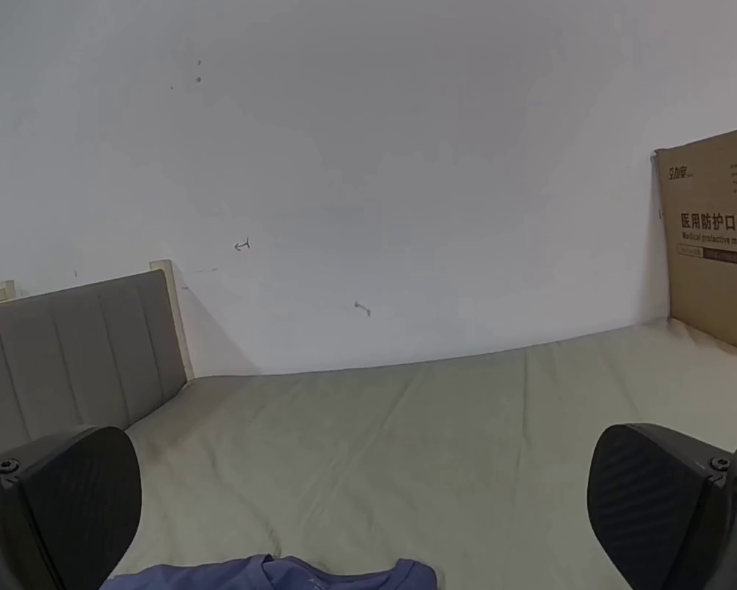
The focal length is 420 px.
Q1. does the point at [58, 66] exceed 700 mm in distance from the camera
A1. yes

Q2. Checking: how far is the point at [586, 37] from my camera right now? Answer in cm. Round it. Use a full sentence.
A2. In camera coordinates, the point at [586, 37] has a depth of 94 cm.

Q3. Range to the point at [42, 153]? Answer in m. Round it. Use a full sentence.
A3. The camera sees the point at [42, 153] at a depth of 1.24 m.

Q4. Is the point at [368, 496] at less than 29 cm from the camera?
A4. no

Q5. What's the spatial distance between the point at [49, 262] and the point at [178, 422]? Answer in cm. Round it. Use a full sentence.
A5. Going straight from the point at [49, 262] to the point at [178, 422] covers 97 cm.

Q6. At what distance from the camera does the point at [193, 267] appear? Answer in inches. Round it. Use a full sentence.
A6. In camera coordinates, the point at [193, 267] has a depth of 48 in.

